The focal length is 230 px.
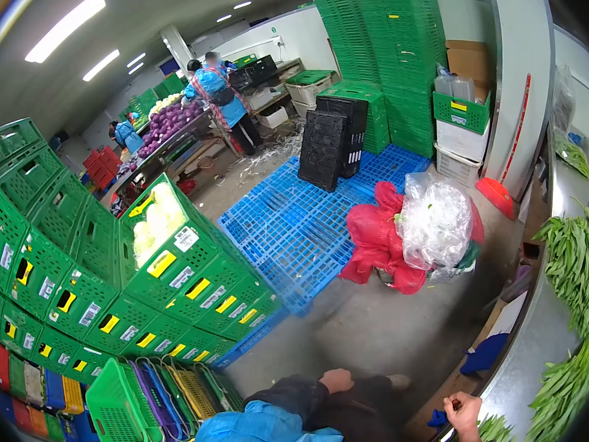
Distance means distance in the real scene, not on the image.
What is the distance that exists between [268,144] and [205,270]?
2561 millimetres

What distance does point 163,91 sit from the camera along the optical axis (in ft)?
22.40

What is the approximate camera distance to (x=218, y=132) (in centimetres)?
278.2

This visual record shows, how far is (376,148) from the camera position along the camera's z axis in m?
2.06

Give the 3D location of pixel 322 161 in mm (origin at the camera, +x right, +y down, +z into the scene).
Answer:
(240, -499, 1866)

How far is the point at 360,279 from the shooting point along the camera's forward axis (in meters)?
1.44

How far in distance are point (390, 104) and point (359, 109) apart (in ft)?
1.56

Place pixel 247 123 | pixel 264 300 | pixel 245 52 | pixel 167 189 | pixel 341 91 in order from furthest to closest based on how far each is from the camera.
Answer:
pixel 245 52, pixel 247 123, pixel 341 91, pixel 264 300, pixel 167 189

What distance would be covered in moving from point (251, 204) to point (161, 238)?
1.22 m

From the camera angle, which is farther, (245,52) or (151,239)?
(245,52)

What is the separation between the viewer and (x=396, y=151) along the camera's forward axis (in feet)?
6.77

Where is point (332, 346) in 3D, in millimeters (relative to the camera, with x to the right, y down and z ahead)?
(234, 772, 1234)

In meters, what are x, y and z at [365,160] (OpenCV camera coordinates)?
(0.675, -0.576, 2.024)

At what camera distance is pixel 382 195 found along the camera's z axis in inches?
51.06

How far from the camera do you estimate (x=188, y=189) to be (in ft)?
10.02

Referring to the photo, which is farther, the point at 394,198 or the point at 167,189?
the point at 394,198

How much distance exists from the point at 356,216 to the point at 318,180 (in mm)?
908

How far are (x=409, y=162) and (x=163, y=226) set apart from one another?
2074 mm

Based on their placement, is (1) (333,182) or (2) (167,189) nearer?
(2) (167,189)

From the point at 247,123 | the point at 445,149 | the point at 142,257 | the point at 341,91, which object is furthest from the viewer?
the point at 247,123

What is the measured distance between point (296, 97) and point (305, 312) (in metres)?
2.86

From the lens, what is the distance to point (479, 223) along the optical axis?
41.93 inches

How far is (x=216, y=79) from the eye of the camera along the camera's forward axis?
214.5 cm
